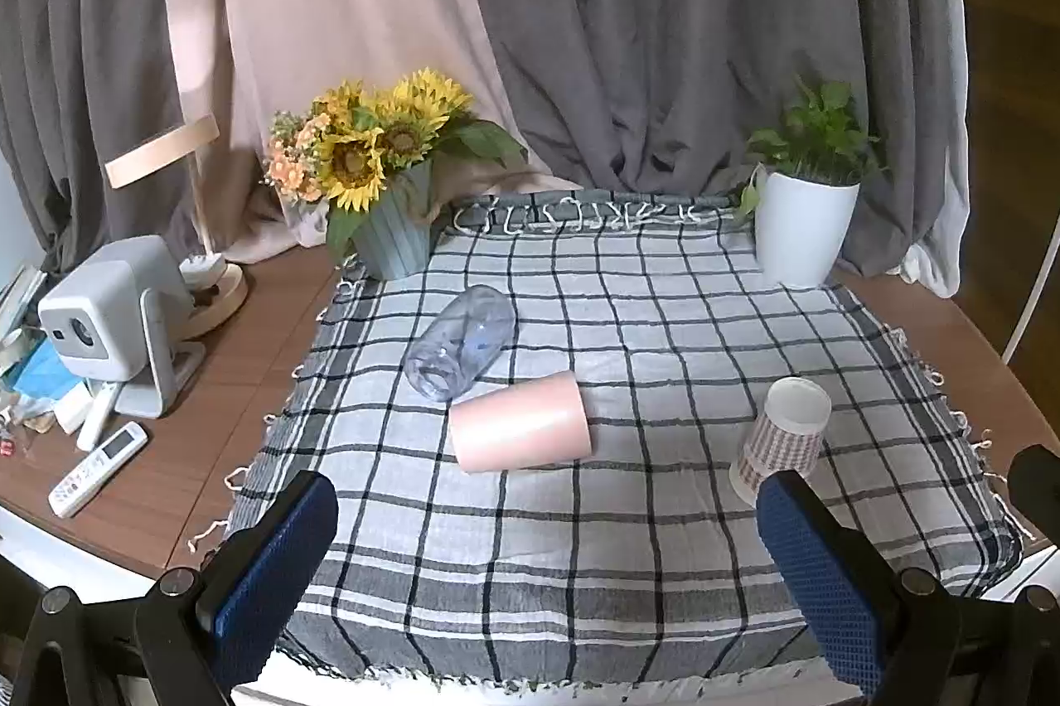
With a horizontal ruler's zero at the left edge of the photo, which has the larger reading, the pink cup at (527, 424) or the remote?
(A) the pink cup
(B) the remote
A
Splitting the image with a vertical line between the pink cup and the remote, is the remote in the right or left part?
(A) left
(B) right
A
